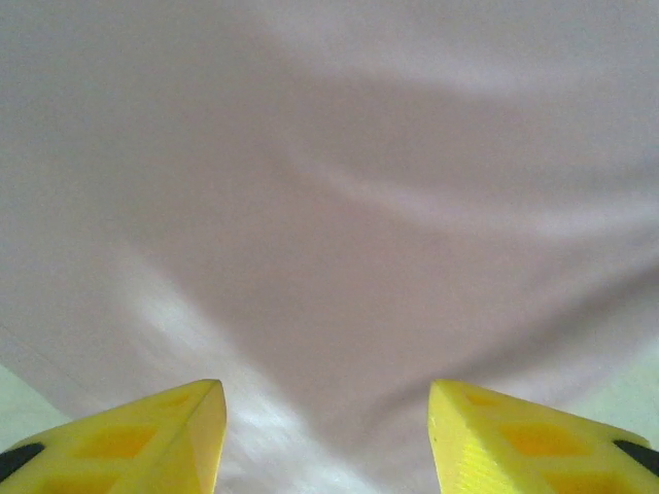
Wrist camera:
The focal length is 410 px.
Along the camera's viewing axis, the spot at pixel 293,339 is 159mm out.
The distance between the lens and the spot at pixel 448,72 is 123mm.
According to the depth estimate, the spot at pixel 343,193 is 136mm from the camera.
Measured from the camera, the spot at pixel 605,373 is 184mm away.
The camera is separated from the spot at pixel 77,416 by 165mm.
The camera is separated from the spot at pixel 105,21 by 109mm.
